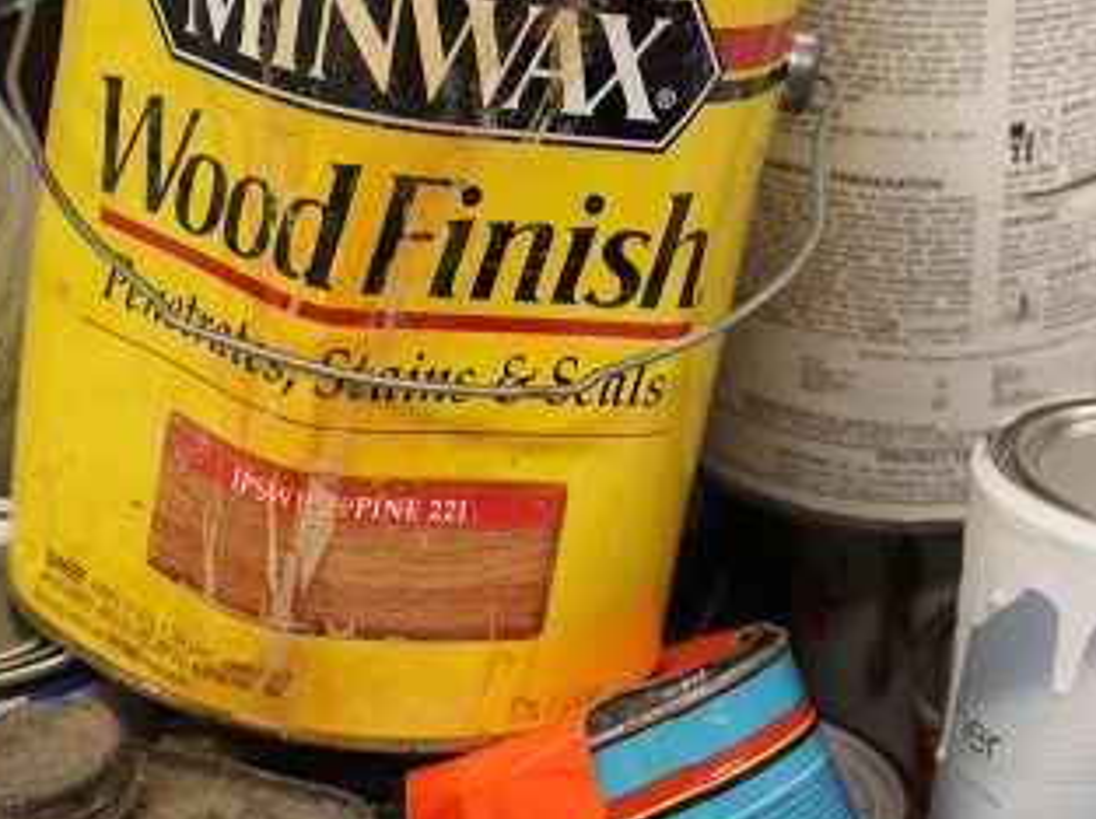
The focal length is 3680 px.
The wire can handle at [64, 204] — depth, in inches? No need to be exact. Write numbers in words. thirty-six inches
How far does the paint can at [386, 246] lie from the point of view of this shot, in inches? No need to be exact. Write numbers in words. thirty-four inches
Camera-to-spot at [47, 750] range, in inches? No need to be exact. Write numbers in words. thirty-three inches
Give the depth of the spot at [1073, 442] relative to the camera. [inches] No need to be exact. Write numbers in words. thirty-seven inches
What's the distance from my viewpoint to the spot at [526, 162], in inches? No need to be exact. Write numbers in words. thirty-four inches
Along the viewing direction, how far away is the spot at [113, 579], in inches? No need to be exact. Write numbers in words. thirty-six inches
